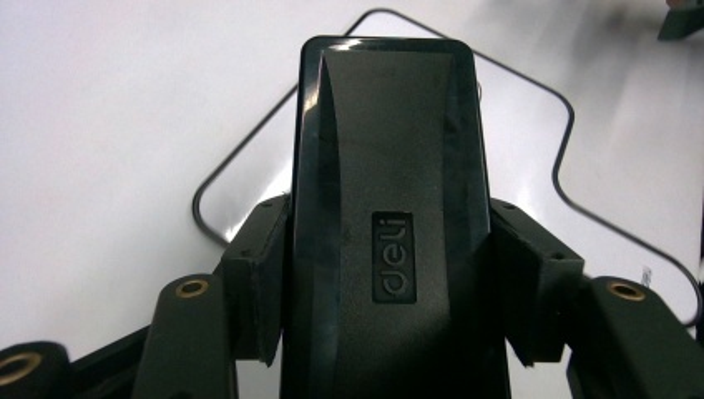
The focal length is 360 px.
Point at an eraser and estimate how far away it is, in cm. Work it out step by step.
Pixel: (386, 231)
Endpoints: (293, 217), (488, 217)
Size in pixels = 488 − 293 = 195 px
Actual size ≈ 4.4 cm
Depth = focal length × actual size ÷ size in pixels = 360 × 4.4 ÷ 195 = 8.1 cm
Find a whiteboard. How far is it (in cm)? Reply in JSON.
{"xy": [515, 157], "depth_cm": 22.1}
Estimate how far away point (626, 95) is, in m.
0.27
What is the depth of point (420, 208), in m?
0.08
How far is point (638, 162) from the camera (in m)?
0.24
